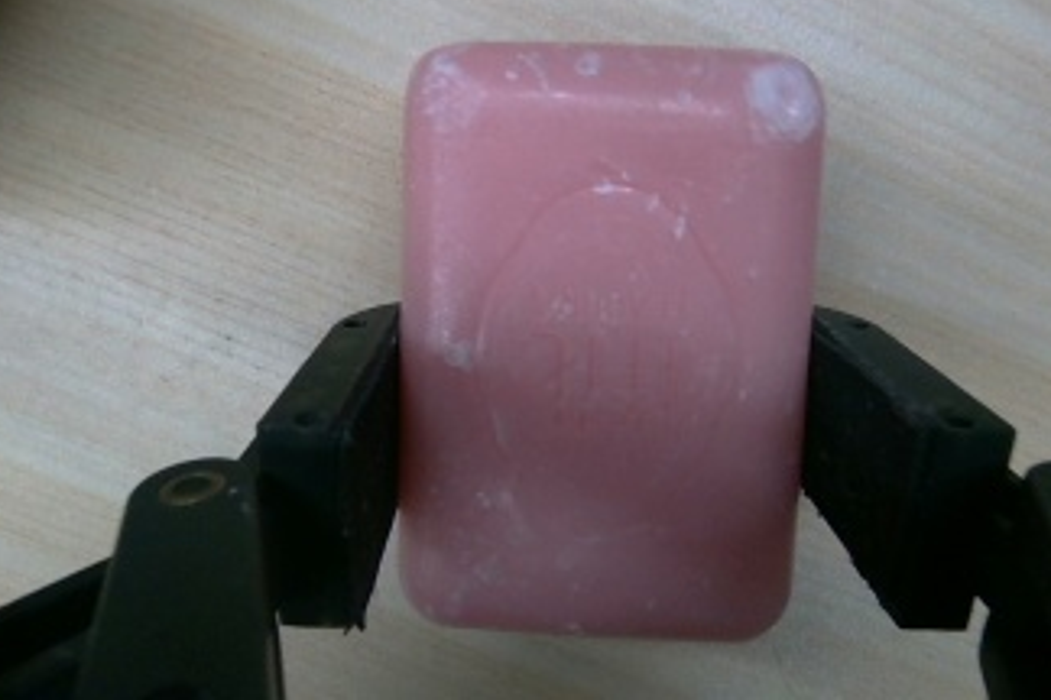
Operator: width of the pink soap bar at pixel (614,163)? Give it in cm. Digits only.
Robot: 4.6
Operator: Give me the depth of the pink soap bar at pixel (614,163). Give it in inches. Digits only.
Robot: 3.0
